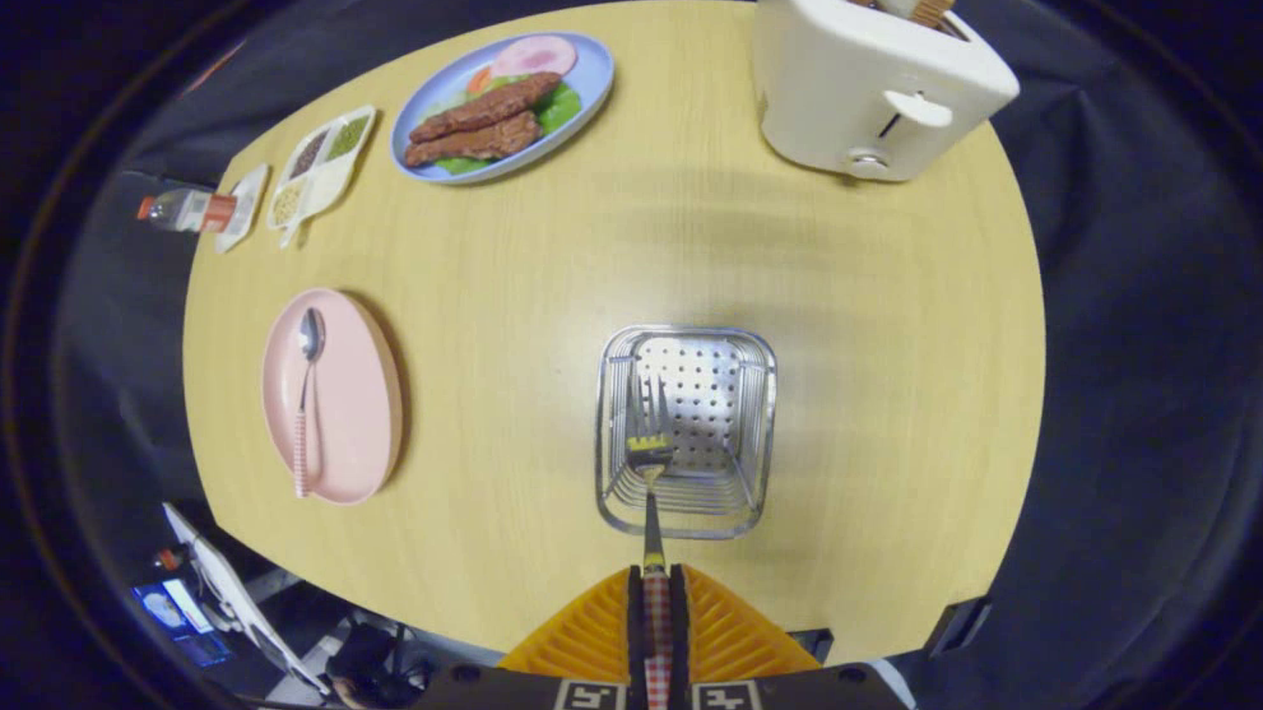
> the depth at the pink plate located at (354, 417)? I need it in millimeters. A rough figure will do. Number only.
290
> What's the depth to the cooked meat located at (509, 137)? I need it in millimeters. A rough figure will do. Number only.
221
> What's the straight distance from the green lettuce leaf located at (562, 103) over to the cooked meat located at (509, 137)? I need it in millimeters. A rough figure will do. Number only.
64
